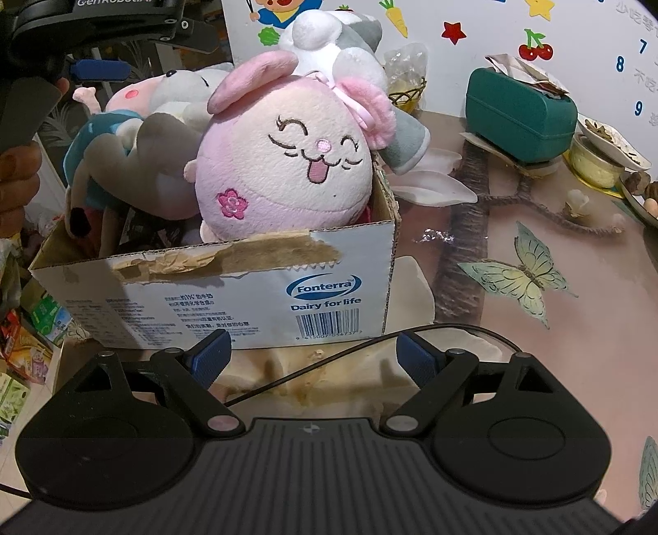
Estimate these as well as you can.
Input: What distance is there between the surface at (355,53) and the surface at (466,170)?
Output: From the surface at (355,53) to the surface at (466,170) it is 32.3 centimeters.
Input: What distance is there between the surface at (464,363) and the surface at (504,37)?
Output: From the surface at (464,363) to the surface at (504,37) it is 67.2 centimeters.
Input: What distance is there between the surface at (444,381) and the surface at (83,112)?
Output: From the surface at (444,381) to the surface at (83,112) it is 270.0 centimeters.
Input: How far does the camera sit from the surface at (83,112)?
Output: The surface at (83,112) sits 166.6 centimeters from the camera.
Input: Tell me the distance from the camera to the surface at (355,53).
Output: The distance from the camera to the surface at (355,53) is 17.1 centimeters.
Input: From this vantage point, how far off is the surface at (444,381)?
Output: The estimated depth of the surface at (444,381) from the camera is 7.0 centimeters.
